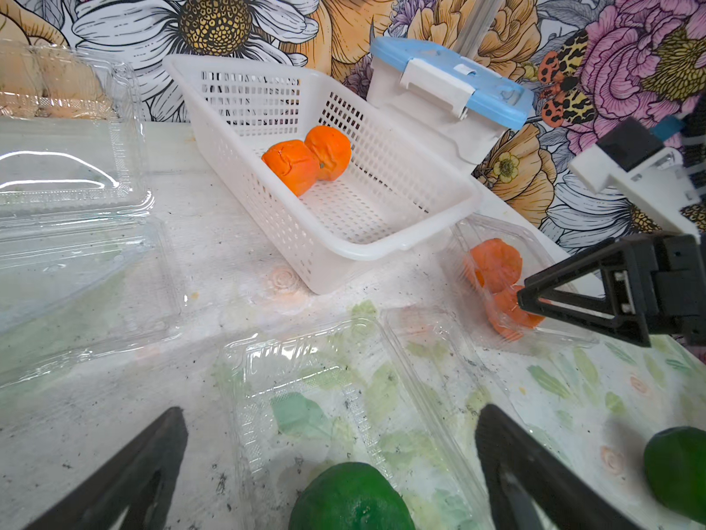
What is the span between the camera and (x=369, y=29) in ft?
1.833

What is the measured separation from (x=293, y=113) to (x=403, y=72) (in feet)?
0.600

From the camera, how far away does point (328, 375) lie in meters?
0.253

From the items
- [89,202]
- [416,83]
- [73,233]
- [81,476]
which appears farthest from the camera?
[416,83]

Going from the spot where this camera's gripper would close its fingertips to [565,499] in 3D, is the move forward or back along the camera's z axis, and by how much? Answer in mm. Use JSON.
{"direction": "back", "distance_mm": 31}

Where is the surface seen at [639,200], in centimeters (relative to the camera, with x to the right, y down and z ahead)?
(20.8, -4.5, 22.9)

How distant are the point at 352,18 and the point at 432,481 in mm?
640

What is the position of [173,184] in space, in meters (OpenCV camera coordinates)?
(-0.211, -0.088, 0.333)

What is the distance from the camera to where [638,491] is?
0.298 m

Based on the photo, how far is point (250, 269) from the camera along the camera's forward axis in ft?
0.961

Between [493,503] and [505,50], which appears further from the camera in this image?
[505,50]

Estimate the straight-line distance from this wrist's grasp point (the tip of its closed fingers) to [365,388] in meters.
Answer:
0.170

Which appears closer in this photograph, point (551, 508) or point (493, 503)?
point (551, 508)

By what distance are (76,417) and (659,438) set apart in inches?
18.89

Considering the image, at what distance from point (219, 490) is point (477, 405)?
0.225 metres

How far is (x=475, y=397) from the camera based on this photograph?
0.294 m

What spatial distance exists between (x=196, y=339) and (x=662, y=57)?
30.89 inches

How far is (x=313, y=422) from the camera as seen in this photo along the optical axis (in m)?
0.226

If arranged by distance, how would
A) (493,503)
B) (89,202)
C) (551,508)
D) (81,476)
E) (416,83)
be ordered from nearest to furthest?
(551,508) < (493,503) < (81,476) < (89,202) < (416,83)

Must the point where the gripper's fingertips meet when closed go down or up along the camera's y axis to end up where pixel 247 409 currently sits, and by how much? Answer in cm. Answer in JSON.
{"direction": "down", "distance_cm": 5.0}

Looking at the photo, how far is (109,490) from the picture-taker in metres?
0.062

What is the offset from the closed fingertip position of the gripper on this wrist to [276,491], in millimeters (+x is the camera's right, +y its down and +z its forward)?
(-44, 88, 95)

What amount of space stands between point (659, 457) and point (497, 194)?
1.816ft

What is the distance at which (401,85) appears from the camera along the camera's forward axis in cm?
42.3

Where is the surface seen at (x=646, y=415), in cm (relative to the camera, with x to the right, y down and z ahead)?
(33.7, 16.2, 37.0)

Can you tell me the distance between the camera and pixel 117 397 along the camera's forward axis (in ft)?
0.621

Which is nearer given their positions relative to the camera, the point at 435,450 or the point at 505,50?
the point at 435,450
